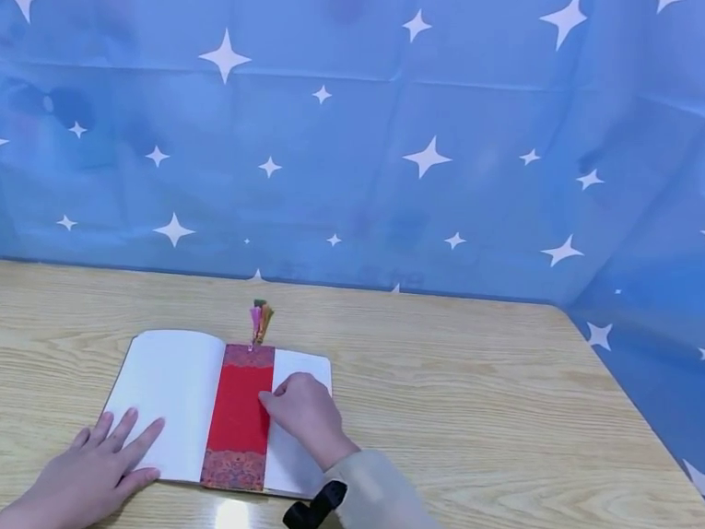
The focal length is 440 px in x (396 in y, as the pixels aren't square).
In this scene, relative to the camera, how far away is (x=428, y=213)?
71.0 centimetres

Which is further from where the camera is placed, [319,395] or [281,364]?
[281,364]

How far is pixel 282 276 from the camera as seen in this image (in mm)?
747

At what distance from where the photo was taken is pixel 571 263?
31.31 inches

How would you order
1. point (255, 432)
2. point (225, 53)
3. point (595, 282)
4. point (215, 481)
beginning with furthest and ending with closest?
point (595, 282) > point (225, 53) > point (255, 432) > point (215, 481)

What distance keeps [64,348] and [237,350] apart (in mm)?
239

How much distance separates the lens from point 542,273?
0.811 meters

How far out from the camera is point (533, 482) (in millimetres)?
548

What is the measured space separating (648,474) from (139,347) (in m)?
0.654

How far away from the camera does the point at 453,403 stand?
621 mm

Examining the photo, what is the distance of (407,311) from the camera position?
742 millimetres

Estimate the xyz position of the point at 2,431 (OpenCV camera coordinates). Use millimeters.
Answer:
(-388, 208, 404)

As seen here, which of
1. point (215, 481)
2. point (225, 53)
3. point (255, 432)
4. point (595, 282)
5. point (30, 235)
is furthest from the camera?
point (595, 282)

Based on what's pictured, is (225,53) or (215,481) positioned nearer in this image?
(215,481)

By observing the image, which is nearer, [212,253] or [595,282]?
[212,253]

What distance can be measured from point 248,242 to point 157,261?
158mm

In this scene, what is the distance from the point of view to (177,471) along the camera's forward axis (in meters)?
0.424

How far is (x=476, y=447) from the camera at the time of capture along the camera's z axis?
0.562 meters

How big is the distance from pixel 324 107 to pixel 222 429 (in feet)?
1.521

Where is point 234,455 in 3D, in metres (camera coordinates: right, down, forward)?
(-0.126, 0.233, 0.450)

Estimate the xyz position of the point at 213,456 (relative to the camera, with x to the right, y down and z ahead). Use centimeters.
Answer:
(-14.9, 23.4, 44.5)

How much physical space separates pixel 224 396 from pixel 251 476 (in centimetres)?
11.3

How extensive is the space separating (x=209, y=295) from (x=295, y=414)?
12.46 inches
